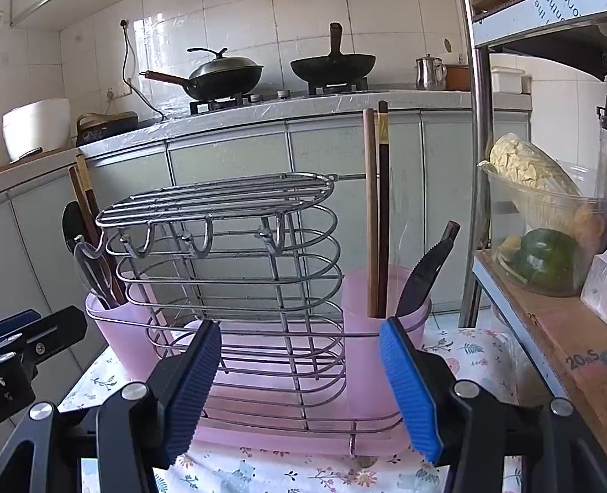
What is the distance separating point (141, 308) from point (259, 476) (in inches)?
7.07

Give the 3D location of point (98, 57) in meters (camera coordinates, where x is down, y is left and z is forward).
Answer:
(-0.983, 1.079, 1.342)

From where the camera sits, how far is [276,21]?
126.6 cm

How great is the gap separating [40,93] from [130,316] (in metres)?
1.791

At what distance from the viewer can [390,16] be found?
3.972 feet

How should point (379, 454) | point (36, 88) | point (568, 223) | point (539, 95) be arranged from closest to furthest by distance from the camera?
point (379, 454), point (568, 223), point (539, 95), point (36, 88)

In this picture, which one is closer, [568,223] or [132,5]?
[568,223]

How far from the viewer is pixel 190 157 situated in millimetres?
990

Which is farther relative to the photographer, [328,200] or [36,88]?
[36,88]

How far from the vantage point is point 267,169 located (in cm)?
98.9

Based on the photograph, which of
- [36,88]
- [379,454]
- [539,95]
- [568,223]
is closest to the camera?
[379,454]

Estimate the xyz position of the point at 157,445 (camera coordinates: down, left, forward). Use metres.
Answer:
(0.047, 0.034, 0.065)

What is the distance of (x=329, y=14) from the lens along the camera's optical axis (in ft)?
4.049

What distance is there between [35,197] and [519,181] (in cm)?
119.7

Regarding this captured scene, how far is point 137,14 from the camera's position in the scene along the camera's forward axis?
1253mm

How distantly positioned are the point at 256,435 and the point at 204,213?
0.669ft

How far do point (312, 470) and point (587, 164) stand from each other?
86.8 cm

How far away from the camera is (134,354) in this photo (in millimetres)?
256

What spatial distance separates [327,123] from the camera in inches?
36.32

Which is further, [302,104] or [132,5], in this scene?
[132,5]

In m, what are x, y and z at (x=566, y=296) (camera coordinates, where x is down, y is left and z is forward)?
(0.071, -0.360, 0.360)

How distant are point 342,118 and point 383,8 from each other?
2.554 ft

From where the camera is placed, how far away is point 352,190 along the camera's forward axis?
3.262 feet
